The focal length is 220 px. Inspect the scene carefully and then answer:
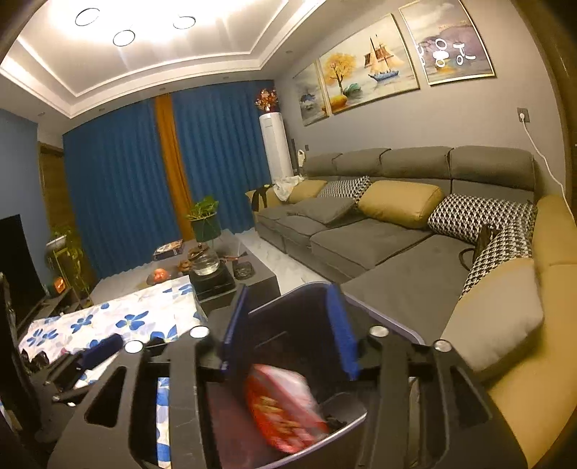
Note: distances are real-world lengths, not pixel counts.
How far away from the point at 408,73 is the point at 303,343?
2.018 m

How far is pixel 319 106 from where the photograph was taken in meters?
2.445

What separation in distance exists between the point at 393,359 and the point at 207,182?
337.6 cm

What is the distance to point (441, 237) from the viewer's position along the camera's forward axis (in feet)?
3.425

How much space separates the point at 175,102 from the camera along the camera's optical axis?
2.603 meters

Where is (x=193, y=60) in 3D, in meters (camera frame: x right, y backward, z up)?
(-1.251, -2.105, 2.372)

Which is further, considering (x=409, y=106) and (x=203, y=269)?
(x=409, y=106)

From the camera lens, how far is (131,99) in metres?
2.166

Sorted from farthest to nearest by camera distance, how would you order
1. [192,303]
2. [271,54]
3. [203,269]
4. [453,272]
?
[271,54]
[203,269]
[453,272]
[192,303]

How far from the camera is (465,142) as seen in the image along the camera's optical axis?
110.4 centimetres

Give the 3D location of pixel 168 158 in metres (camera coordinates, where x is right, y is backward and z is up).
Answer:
(-1.705, -2.770, 1.119)

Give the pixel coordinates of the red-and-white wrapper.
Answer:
[285,408]

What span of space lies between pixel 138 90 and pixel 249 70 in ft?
5.343

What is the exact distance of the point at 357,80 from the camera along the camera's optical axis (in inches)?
69.44

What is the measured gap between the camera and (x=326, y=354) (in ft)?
1.137

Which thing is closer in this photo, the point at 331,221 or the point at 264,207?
the point at 331,221

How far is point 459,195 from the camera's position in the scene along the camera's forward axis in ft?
3.355

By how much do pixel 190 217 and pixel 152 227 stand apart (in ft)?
6.523
